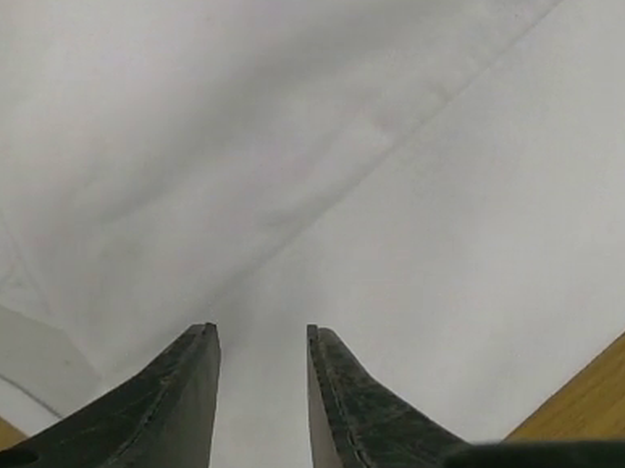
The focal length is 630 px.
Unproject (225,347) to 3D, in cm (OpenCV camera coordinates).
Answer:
(-2.6, 3.4, 18.6)

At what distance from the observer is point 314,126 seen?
0.554ft

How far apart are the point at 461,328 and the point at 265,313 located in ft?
0.20

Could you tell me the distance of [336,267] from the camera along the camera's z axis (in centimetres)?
18.2

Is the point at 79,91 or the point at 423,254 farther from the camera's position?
the point at 423,254

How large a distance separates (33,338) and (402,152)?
0.384 feet

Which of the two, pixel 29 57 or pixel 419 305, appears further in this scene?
pixel 419 305

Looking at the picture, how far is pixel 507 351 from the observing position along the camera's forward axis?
7.81 inches

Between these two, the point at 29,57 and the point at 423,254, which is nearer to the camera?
the point at 29,57

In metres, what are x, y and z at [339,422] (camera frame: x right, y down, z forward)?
(0.004, 0.026, 0.088)

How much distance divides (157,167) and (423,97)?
73 mm

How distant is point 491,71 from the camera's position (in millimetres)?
170

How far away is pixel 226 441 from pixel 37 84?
11.8cm

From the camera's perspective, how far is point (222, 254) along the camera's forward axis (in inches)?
6.97

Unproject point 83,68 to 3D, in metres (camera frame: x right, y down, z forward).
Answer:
(-0.057, -0.041, 0.156)

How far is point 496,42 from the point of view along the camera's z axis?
0.551ft

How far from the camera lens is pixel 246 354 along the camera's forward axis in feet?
0.62

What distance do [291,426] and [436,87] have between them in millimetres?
111

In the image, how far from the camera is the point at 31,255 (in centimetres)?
17.0

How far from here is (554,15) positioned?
0.550 ft

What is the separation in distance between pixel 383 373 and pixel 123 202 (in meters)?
0.09
